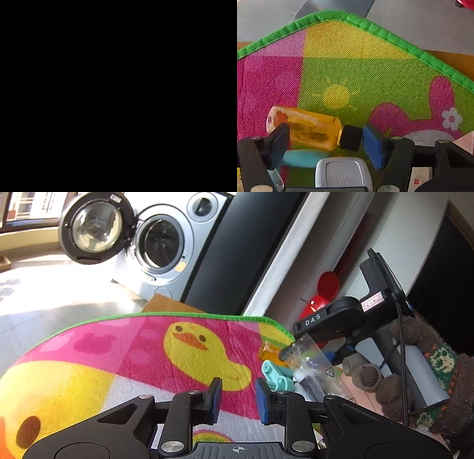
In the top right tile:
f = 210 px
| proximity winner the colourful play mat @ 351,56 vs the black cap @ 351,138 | black cap |
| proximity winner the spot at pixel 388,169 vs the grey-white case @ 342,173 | spot at pixel 388,169 |
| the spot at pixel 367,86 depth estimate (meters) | 0.20 |
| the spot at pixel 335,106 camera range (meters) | 0.20 |
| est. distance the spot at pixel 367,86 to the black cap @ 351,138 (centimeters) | 7 |
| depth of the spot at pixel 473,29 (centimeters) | 91 |
